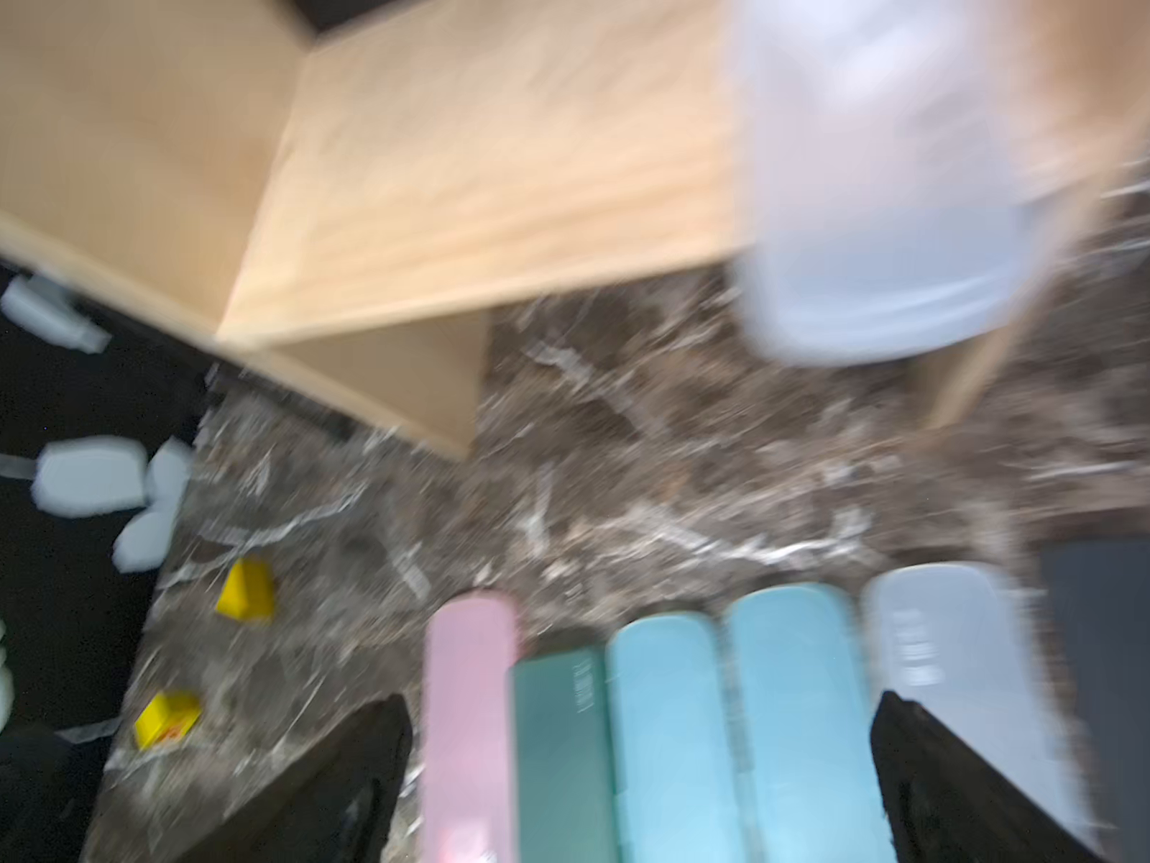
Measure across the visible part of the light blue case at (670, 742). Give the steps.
Physical size ≈ 7.6 cm
Opposite edges: (615, 750), (728, 735)
Apparent size = √((728 − 615)² + (750 − 735)²) = 114 px
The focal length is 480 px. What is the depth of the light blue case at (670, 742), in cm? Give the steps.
Distance = focal length × physical size / apparent size = 480 × 7.6 / 114 = 32.0 cm
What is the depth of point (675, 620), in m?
0.337
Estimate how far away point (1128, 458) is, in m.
0.290
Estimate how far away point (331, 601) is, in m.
0.453
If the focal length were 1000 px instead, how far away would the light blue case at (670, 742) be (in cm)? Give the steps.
Distance = focal length × physical size / apparent size = 1000 × 7.6 / 114 = 66.7 cm
